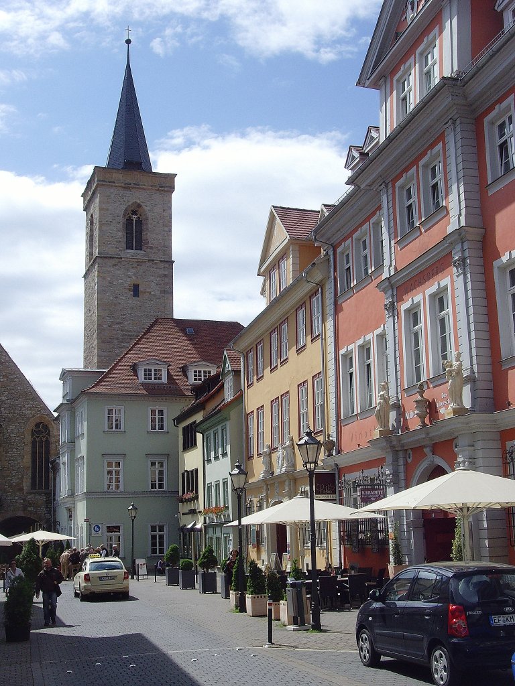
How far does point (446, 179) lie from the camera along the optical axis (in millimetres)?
20203

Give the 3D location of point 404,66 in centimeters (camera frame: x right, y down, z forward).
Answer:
(380, -717, 2352)

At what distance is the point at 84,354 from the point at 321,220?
165ft

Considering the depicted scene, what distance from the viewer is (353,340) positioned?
2617cm

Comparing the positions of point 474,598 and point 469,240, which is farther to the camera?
point 469,240

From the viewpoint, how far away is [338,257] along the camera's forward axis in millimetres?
27844

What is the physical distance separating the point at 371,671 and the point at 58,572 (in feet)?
38.5

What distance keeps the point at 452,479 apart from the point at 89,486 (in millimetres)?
43825

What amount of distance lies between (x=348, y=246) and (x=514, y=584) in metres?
16.7

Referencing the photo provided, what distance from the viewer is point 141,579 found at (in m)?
44.5

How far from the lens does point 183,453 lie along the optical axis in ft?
180

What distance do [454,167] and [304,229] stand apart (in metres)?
14.1

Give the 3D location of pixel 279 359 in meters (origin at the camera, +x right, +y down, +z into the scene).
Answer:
(0.83, 0.62, 34.50)

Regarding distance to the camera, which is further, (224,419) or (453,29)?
(224,419)

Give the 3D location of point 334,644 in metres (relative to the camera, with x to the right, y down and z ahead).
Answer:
(1.35, 5.26, 15.78)

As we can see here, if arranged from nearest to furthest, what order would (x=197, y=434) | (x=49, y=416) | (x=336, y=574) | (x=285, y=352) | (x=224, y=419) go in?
(x=336, y=574)
(x=285, y=352)
(x=224, y=419)
(x=197, y=434)
(x=49, y=416)

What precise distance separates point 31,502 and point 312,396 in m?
43.1

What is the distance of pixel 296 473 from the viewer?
30922 mm

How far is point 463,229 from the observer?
19062 millimetres

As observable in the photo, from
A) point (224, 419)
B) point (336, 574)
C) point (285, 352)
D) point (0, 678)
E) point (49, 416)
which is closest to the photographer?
point (0, 678)

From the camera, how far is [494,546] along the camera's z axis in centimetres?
1794

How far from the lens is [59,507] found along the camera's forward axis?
6544 centimetres

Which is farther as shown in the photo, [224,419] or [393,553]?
[224,419]
